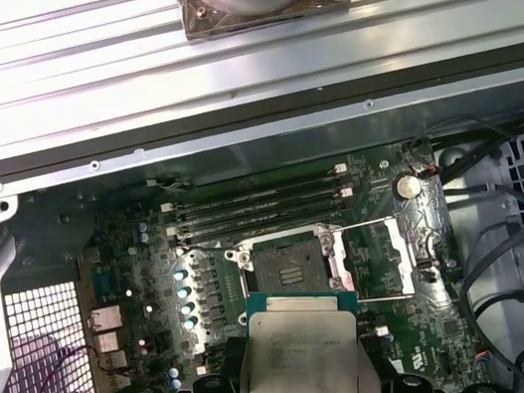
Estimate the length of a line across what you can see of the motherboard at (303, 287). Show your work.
True size ≈ 30.1 cm
Endpoints: (90, 321), (458, 263)
Size in the image = √((458 − 90)² + (321 − 263)²) = 373 px
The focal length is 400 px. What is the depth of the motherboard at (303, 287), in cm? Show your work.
Depth = focal length × true size ÷ size in the image = 400 × 30.1 ÷ 373 = 32.3 cm
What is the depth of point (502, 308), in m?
0.341
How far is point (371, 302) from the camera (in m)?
0.331
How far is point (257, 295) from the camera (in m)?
0.160
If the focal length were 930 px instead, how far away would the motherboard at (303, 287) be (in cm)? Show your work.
Depth = focal length × true size ÷ size in the image = 930 × 30.1 ÷ 373 = 75.0 cm
